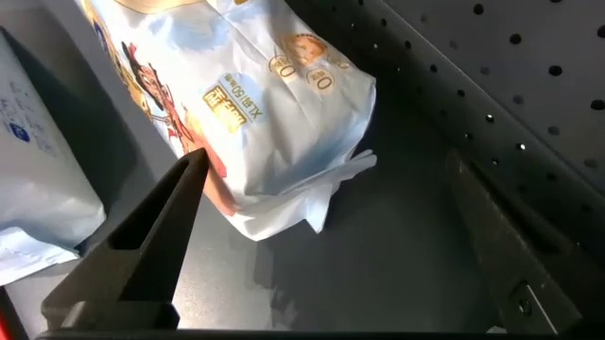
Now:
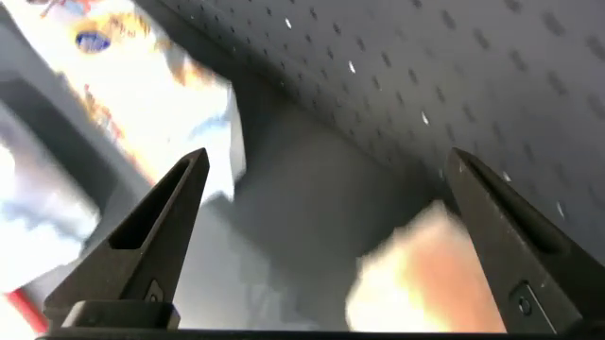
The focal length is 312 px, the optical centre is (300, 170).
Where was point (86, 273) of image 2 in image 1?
on the gripper
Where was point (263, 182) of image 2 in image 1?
[338, 199]
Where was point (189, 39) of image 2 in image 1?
out of view
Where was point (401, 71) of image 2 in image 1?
out of view
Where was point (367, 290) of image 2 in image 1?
out of view
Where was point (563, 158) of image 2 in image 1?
out of view
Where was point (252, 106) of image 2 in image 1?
hidden
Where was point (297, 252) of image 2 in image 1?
[376, 319]
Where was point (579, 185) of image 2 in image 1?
out of view
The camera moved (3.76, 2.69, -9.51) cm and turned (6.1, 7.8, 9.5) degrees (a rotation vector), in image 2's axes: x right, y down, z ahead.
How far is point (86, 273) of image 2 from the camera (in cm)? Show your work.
In image 1: it moves with the camera, so can't triangulate
Depth by eye ≈ 7.4 cm
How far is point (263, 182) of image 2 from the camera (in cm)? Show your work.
In image 1: (338, 199)
Lens distortion: small
Corrected for the turn = (338, 199) rotated by (-6.1, -7.8, -9.5) degrees = (303, 229)
Disparity in y = 229 − 182 = 47 px
Pixels from centre = 229 − 170 = 59 px
Depth = (focal length × move down − pixels from centre × move ahead) / disparity = (312 × 2.69 − 59 × (-9.51)) / 47 = (839.28 − (-561.09)) / 47 = 1400.37 / 47 = 29.8 cm
